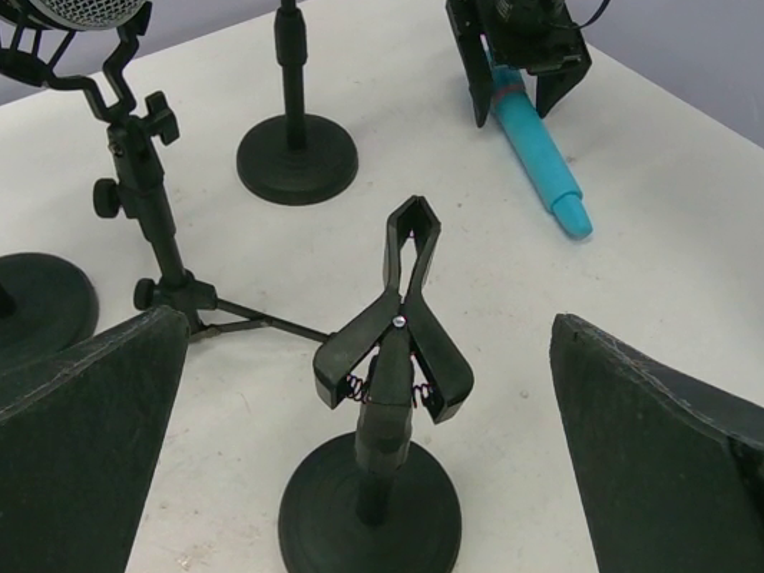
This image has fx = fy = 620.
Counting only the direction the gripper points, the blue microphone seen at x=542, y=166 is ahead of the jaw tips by 328 millimetres.
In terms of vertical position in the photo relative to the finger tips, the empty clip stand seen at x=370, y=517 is further down.
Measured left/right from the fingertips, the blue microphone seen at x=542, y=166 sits 140 millimetres to the right.
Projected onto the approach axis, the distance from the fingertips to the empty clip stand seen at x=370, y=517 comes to 25 millimetres.
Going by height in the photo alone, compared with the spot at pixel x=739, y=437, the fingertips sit higher.
